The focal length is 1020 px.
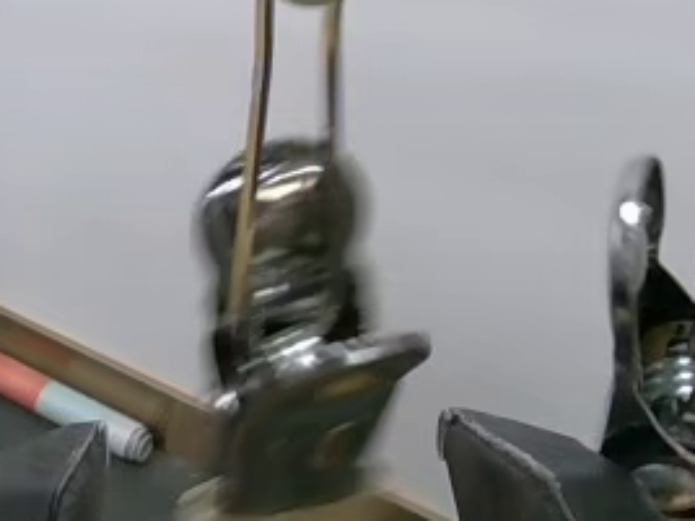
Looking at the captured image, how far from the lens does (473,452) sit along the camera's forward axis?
3.80 inches

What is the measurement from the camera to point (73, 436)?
0.294 feet

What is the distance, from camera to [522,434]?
9.6 centimetres

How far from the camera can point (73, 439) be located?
89 mm

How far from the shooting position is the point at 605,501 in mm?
79

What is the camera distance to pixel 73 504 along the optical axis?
0.078m
